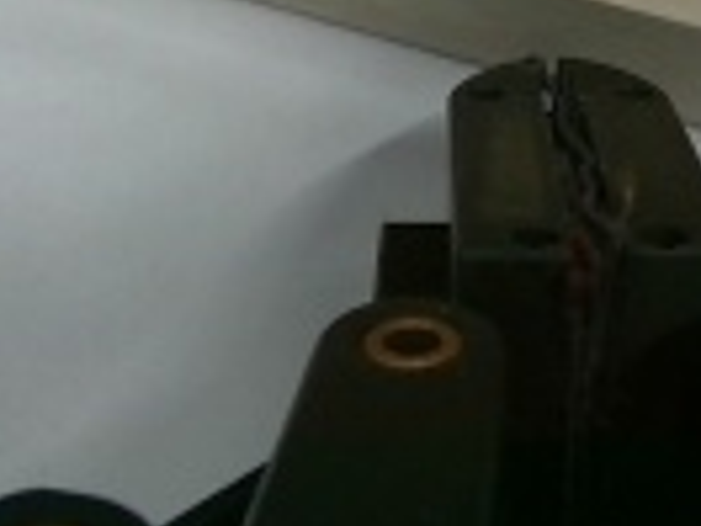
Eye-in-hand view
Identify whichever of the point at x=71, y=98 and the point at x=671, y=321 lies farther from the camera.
point at x=71, y=98

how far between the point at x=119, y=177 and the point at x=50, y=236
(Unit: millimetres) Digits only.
11

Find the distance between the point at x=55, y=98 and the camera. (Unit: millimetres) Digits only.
149

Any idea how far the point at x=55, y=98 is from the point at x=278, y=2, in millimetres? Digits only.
31

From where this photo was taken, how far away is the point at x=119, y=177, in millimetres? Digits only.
144

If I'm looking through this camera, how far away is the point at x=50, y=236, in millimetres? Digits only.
143

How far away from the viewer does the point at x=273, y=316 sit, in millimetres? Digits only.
138

